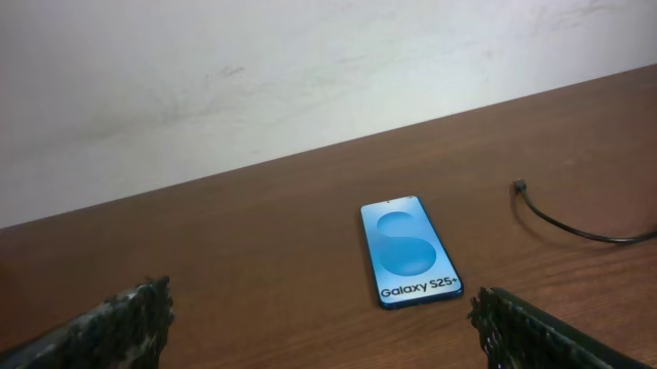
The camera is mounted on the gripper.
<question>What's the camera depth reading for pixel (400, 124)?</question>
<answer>Approximately 25.2 in.</answer>
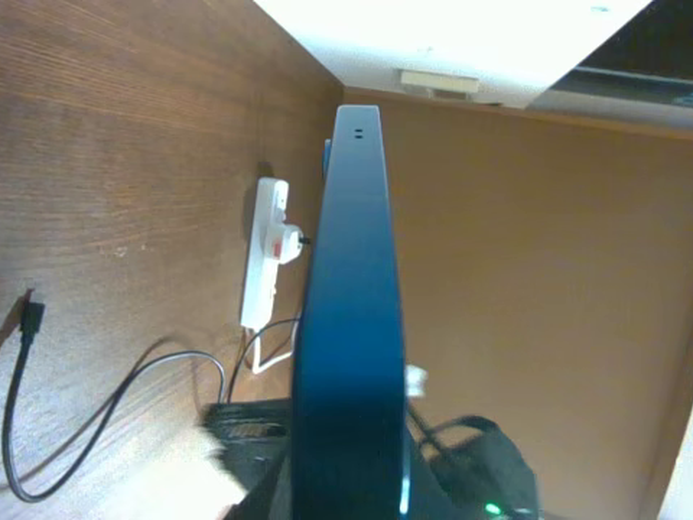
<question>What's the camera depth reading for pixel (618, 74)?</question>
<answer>Approximately 26.0 in.</answer>
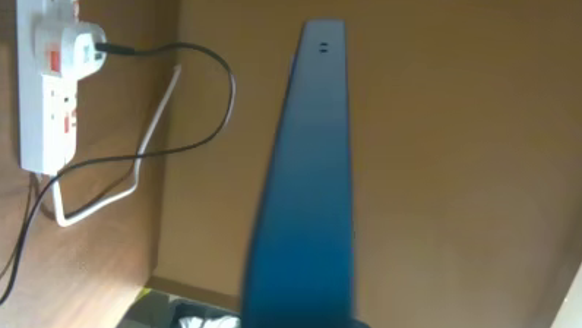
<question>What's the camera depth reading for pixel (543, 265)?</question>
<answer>Approximately 34.0 in.</answer>
